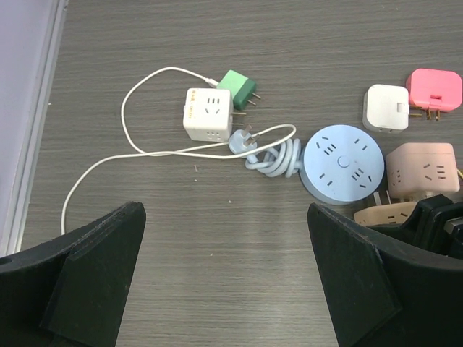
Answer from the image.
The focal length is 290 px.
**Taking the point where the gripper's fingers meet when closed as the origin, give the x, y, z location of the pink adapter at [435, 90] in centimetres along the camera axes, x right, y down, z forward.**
[27.8, -13.3, 23.0]

